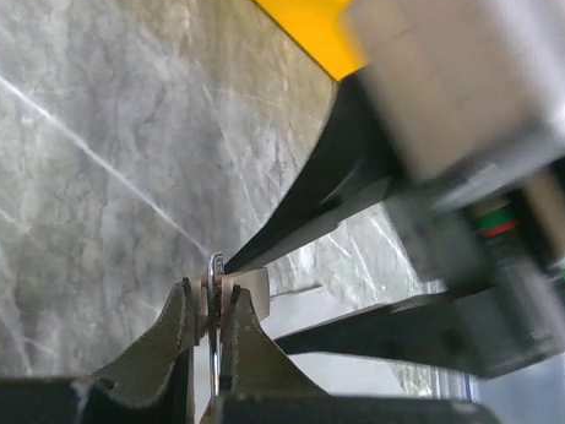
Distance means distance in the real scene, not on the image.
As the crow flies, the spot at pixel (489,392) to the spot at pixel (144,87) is 45.9 cm.
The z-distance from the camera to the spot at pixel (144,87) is 23.2 cm.
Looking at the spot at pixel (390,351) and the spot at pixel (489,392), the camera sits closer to the spot at pixel (390,351).
